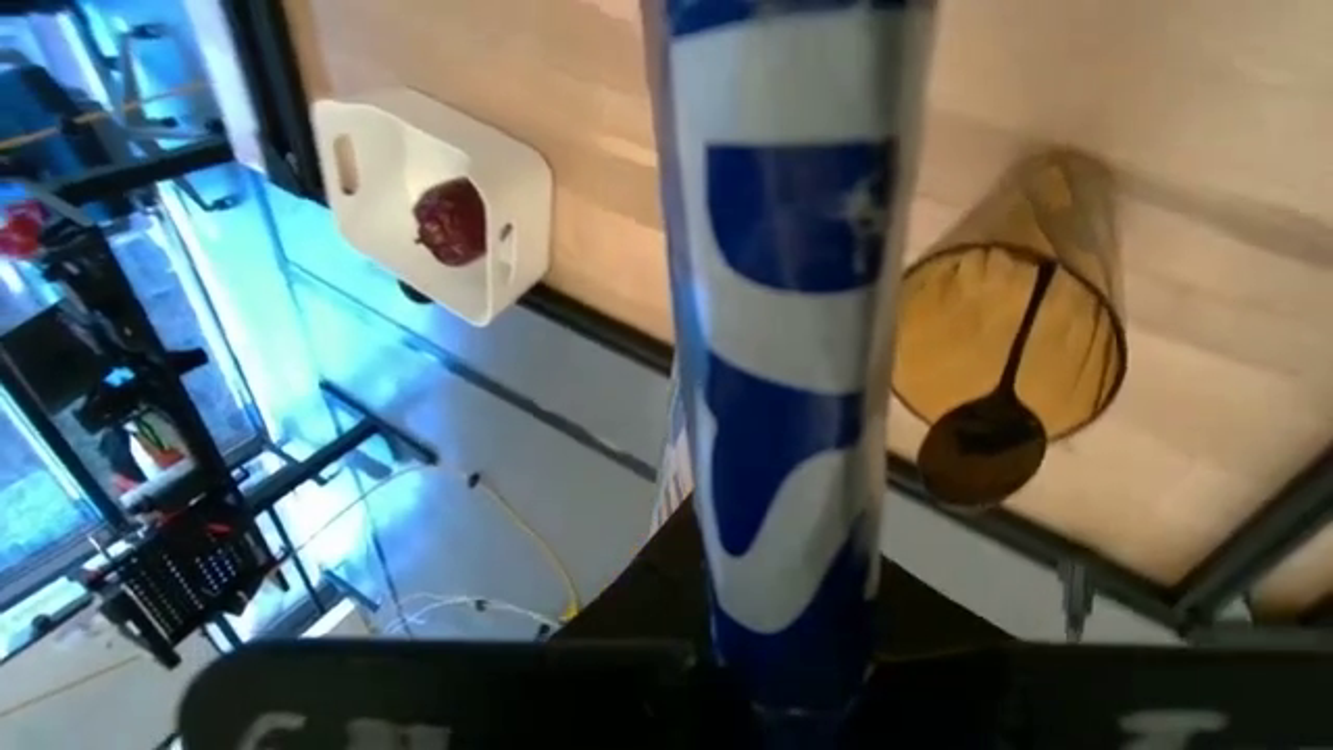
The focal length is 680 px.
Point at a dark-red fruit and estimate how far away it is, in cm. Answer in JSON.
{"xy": [448, 217], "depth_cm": 52.7}
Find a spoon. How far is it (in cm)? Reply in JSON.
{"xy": [1000, 407], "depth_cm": 27.3}
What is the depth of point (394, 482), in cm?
332.7
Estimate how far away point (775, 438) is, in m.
0.06
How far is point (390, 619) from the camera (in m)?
4.51
